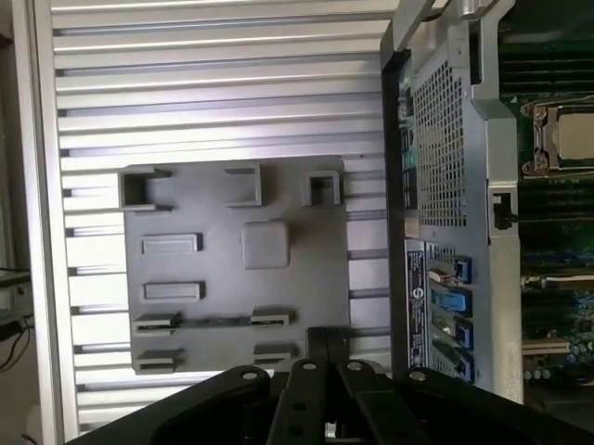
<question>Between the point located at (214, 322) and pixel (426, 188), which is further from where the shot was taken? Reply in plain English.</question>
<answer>Looks like the point located at (214, 322).</answer>
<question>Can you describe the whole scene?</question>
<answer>A flat grey tray or fixture with raised holders rests on a surface of parallel silver metal slats. To its right is an open metal computer chassis with a green circuit board inside. Dark gripper parts reach in from the bottom edge.</answer>
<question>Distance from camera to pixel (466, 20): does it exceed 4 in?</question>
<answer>yes</answer>
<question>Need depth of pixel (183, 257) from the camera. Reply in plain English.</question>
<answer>Somewhere near 14.1 in.</answer>
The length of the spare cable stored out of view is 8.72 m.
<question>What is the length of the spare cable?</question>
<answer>The spare cable is 8.72 m long.</answer>
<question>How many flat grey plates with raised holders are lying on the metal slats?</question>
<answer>One</answer>
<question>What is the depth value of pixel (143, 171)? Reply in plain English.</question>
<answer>Around 12.7 in.</answer>
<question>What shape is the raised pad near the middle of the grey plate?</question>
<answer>Square with rounded corners</answer>
